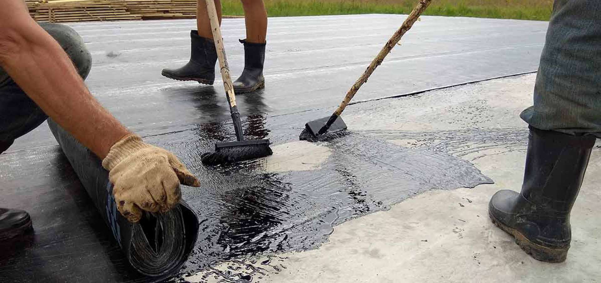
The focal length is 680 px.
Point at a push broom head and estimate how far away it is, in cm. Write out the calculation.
Pixel: (237, 152)
Opposite edges: (201, 159), (269, 146)
Size in pixels = √((269 - 201)² + (159 - 146)²) = 69 px
Physical size ≈ 22.5 cm
Distance from the camera = focal length · physical size / size in pixels = 680 · 22.5 / 69 = 221.7 cm
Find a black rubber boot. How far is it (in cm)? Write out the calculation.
Pixel: (545, 194)
Opposite edges: (526, 252), (564, 134)
Size in pixels = √((564 - 526)² + (252 - 134)²) = 124 px
Physical size ≈ 30.4 cm
Distance from the camera = focal length · physical size / size in pixels = 680 · 30.4 / 124 = 166.7 cm
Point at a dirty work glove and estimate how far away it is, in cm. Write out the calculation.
Pixel: (145, 178)
Opposite edges: (107, 155), (180, 197)
Size in pixels = √((180 - 107)² + (197 - 155)²) = 84 px
Physical size ≈ 18.0 cm
Distance from the camera = focal length · physical size / size in pixels = 680 · 18.0 / 84 = 145.7 cm
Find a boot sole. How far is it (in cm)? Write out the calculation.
Pixel: (533, 246)
Opposite edges: (488, 215), (563, 261)
Size in pixels = √((563 - 488)² + (261 - 215)²) = 88 px
Physical size ≈ 21.2 cm
Distance from the camera = focal length · physical size / size in pixels = 680 · 21.2 / 88 = 163.8 cm
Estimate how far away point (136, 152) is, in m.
1.46
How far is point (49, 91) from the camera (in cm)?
143.2
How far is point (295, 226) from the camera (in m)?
1.77
